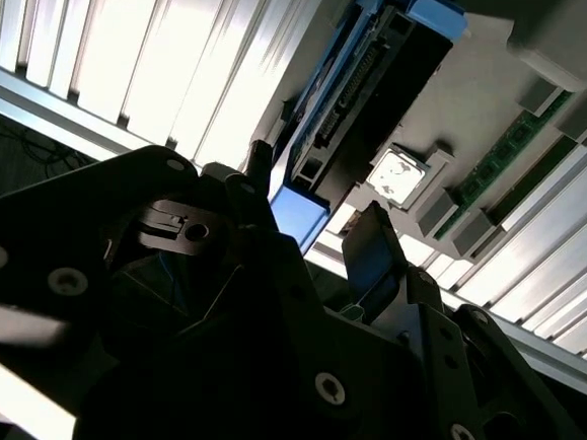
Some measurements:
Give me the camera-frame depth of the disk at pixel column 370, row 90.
Around 5.2 inches
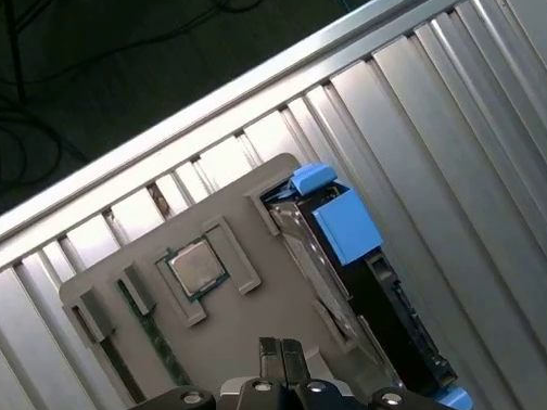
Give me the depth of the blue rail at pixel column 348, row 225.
Around 7.0 inches
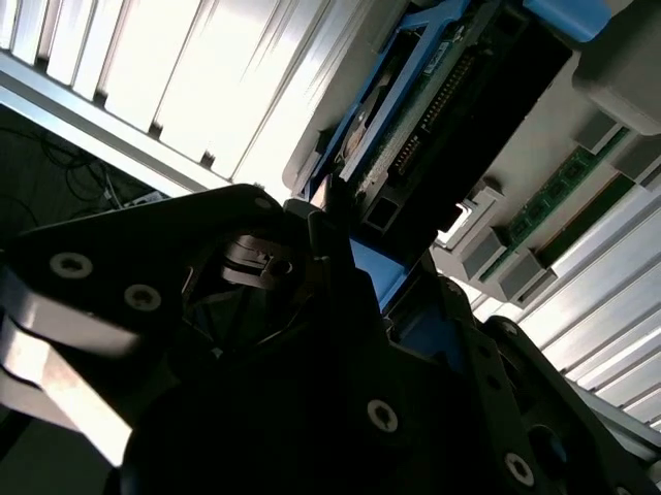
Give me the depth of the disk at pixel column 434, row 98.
Around 4.6 inches
